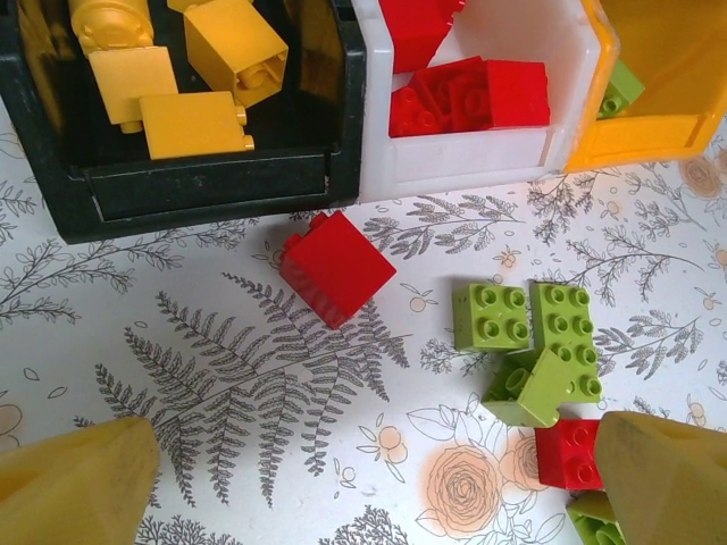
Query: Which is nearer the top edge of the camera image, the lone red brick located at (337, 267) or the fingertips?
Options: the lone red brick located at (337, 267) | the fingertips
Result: the lone red brick located at (337, 267)
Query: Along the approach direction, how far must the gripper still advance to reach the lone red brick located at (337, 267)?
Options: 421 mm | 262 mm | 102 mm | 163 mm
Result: 102 mm
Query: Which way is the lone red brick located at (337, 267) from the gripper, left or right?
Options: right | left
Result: left
